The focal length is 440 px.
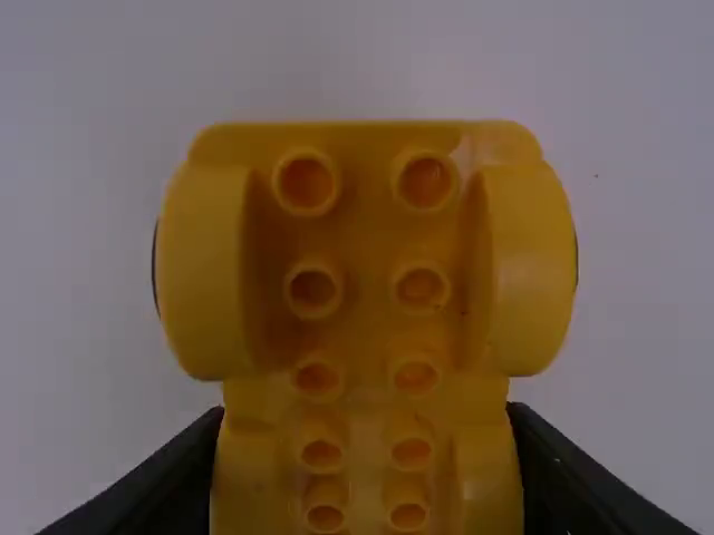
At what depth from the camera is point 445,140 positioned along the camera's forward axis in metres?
0.066

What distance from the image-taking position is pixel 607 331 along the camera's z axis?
5.82 inches

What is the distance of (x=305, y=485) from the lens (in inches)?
3.14

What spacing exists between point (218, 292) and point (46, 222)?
105 millimetres

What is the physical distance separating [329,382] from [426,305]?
0.022 m

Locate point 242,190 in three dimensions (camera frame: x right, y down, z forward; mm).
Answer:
(-18, -12, 63)

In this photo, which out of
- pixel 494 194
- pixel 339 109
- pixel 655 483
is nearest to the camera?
pixel 494 194

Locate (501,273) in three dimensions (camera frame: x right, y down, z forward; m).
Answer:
(0.019, 0.000, 0.061)

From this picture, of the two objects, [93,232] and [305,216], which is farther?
[93,232]

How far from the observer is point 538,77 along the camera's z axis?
130 millimetres

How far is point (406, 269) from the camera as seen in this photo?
6.7 centimetres

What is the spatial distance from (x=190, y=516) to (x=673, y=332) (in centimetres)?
15.7

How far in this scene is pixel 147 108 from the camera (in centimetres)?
12.6

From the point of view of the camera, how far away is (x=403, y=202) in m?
0.064

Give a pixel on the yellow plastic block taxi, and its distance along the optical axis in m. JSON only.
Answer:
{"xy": [363, 256], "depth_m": 0.069}

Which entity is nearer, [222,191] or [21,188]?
[222,191]

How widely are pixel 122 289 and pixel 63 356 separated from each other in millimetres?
31

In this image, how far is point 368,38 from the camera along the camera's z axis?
12.5 cm
